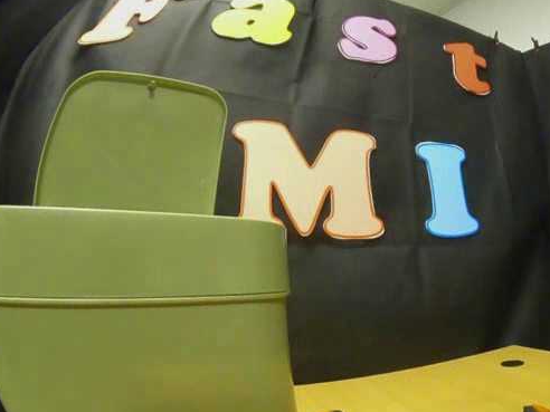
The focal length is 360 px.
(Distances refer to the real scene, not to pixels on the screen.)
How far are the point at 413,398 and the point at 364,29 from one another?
3.344 ft

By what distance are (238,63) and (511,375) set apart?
96.4cm

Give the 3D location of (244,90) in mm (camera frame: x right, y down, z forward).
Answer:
(-88, -286, 772)

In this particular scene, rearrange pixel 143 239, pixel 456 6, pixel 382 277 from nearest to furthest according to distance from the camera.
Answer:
pixel 143 239, pixel 382 277, pixel 456 6

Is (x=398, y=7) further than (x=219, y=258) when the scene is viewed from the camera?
Yes

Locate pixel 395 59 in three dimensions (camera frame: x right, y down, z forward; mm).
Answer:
(282, -464, 874)

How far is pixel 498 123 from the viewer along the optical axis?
0.891m

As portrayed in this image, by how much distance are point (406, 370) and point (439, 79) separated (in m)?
0.882

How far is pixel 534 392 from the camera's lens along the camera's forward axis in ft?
1.267

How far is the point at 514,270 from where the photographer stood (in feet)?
2.556

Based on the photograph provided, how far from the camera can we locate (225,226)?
0.556 feet

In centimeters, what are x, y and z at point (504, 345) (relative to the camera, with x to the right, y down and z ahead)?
(58.5, 42.2, 73.1)

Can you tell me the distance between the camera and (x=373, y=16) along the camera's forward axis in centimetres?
90.7

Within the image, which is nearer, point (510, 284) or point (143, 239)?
point (143, 239)

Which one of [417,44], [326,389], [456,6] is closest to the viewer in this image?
[326,389]

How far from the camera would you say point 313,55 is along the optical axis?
2.717ft

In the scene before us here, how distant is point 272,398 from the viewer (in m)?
0.162

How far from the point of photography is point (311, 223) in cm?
72.6

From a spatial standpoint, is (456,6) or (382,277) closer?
(382,277)

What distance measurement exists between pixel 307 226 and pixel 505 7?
167.7cm

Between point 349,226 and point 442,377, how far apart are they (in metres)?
0.410

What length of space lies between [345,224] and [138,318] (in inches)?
24.77

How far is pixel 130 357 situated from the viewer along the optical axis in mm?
141
